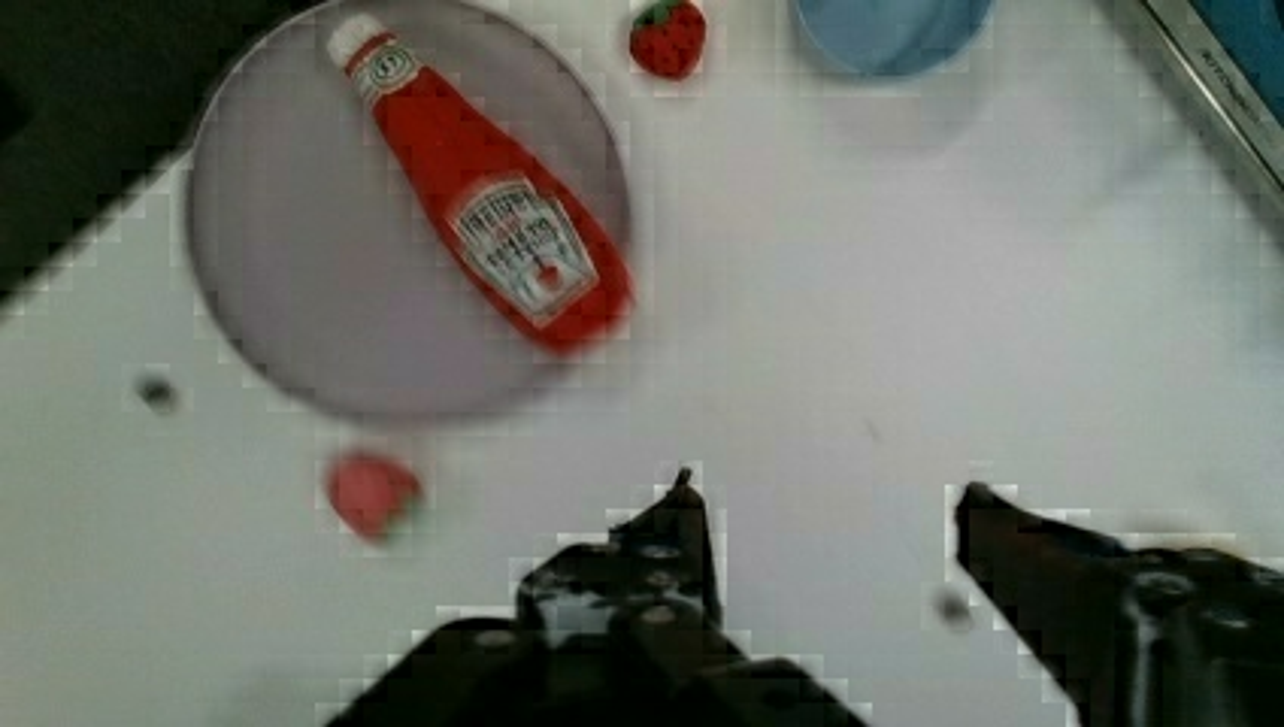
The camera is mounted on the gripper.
What width must the gripper clear to close on the red plastic ketchup? Give it in cm. Leave out the unit. 6.4
For this image, determine the depth of the red plastic ketchup. Give it in cm. Leave out the unit. 49.5
Check the length of the red plastic ketchup. Give it in cm. Leave out the unit. 21.2
i need the depth for the pale grey-lilac plate
Give it in cm. Leave out the unit. 52.9
